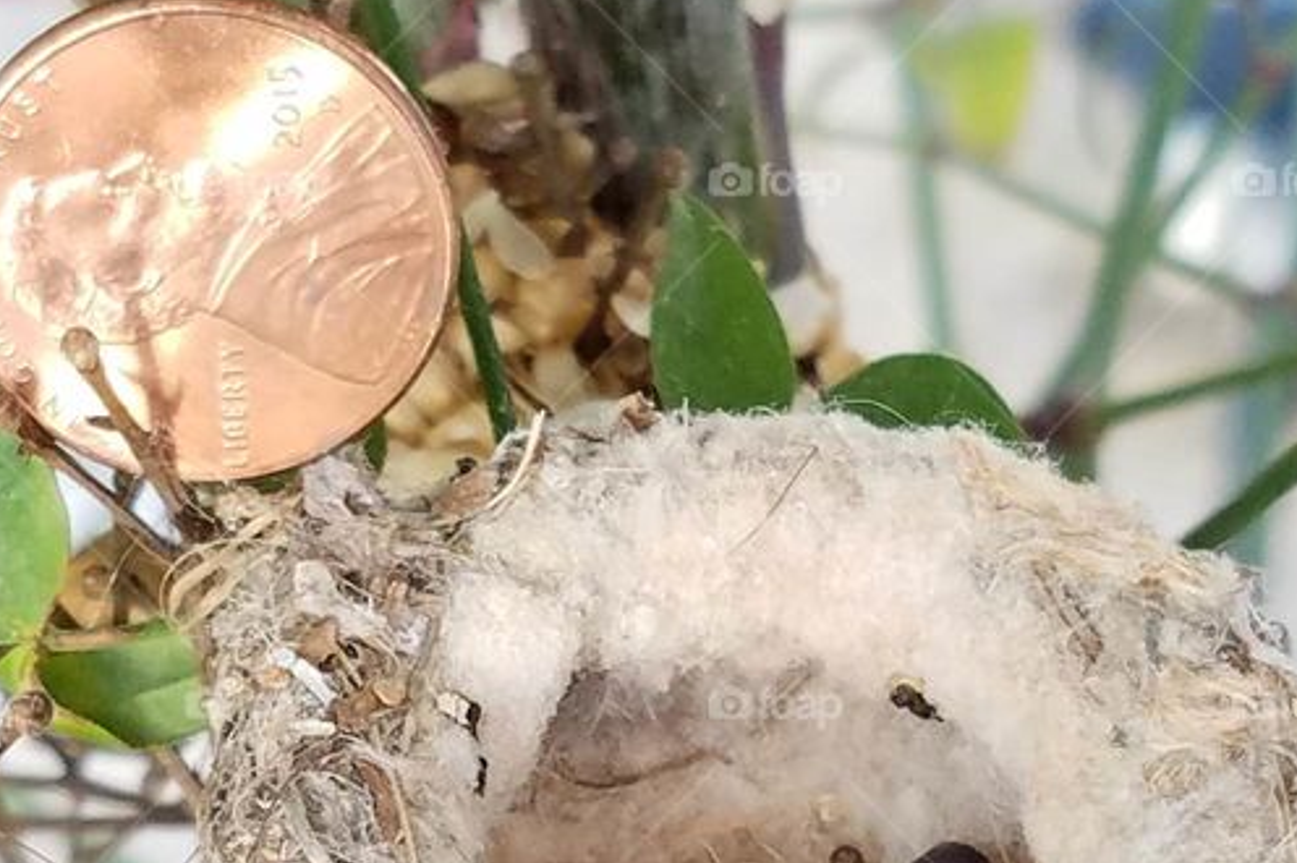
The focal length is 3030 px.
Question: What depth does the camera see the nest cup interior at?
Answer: 13.4 cm

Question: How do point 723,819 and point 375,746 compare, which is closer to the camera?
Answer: point 375,746

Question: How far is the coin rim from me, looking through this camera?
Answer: 10.7 cm

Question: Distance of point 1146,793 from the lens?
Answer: 11.4 cm

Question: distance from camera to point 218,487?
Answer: 11.4 cm

